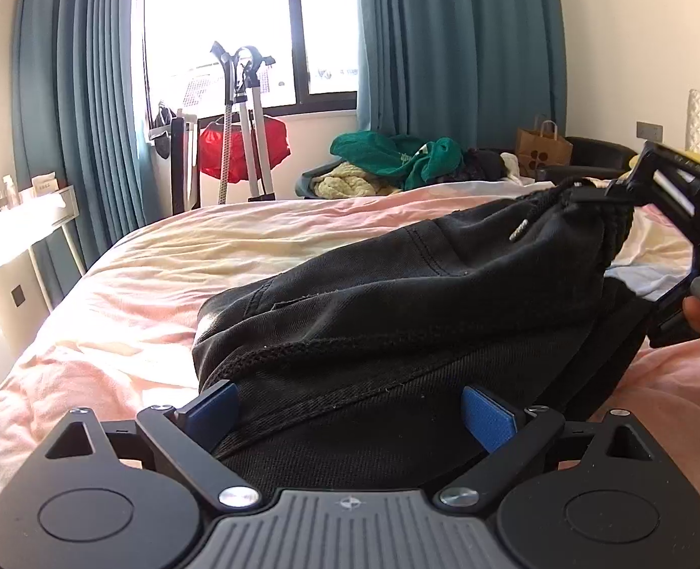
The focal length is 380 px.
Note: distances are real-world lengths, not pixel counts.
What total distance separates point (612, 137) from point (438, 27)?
109.0 centimetres

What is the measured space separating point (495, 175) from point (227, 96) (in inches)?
43.52

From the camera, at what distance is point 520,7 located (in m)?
1.563

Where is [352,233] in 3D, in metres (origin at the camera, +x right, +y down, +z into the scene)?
(0.003, -0.084, 0.614)

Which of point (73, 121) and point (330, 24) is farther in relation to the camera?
point (330, 24)

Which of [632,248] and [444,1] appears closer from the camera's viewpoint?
[632,248]

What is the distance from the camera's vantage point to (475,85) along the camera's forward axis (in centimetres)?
168.9

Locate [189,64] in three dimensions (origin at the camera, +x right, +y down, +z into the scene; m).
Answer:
(-0.859, -1.190, 1.639)

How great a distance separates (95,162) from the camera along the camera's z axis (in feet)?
4.940

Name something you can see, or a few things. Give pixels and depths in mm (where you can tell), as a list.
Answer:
- paper bag (544, 148): 1659 mm
- bed sheet (145, 299): 438 mm
- white desk (9, 249)
- red garment (237, 147): 1311 mm

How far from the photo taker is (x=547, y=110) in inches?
72.66

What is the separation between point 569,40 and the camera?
161.1 centimetres

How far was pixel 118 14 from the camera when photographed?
3.957 ft

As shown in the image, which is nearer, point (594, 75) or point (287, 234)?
point (287, 234)

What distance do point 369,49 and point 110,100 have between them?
127.2 cm

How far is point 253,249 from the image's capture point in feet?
1.879

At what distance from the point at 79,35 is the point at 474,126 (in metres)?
2.119

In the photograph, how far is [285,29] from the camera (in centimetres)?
163.9
